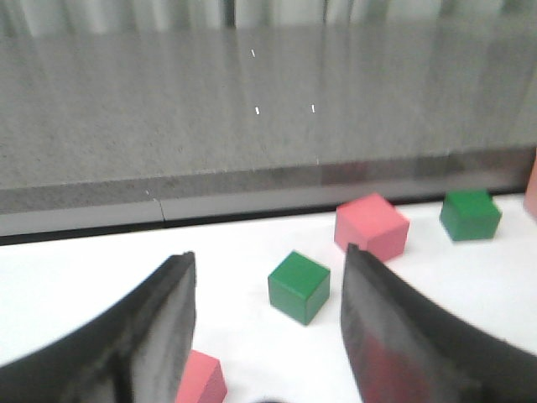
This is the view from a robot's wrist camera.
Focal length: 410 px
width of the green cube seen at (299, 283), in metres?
0.065
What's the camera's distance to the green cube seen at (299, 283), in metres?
0.423
